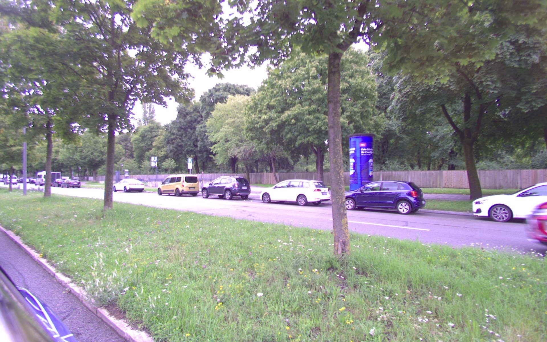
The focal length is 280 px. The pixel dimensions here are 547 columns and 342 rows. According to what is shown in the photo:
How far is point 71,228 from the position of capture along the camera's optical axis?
6960 millimetres

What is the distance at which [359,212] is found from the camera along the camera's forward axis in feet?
42.8

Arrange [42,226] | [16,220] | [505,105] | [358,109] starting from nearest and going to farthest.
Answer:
1. [42,226]
2. [16,220]
3. [505,105]
4. [358,109]

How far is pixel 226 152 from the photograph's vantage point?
3998 centimetres

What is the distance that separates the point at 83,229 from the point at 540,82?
1457 cm

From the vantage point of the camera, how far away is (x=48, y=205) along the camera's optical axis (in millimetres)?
12117

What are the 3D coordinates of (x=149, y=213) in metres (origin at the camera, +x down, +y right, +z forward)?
(1.45, -4.10, 9.74)

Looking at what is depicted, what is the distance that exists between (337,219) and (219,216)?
4.39m

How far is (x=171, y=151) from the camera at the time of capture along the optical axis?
62.6m

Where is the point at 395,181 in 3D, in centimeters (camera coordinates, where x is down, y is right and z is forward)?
(49, 568, 1278)

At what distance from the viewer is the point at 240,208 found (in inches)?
559

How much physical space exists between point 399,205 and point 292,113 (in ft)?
35.2

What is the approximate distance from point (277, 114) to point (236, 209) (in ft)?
35.4

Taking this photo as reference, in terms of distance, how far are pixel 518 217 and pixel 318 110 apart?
529 inches

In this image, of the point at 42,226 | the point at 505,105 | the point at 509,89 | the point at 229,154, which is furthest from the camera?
the point at 229,154

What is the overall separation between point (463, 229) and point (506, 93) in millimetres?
8229

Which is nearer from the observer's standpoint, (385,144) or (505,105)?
(505,105)

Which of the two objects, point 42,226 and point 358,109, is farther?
point 358,109

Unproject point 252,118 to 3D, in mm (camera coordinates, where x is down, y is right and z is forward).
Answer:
(-4136, -1417, 23660)

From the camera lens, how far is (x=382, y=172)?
110 ft

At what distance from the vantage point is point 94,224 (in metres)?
7.33

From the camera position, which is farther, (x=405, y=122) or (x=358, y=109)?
(x=358, y=109)

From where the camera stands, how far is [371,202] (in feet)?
43.1
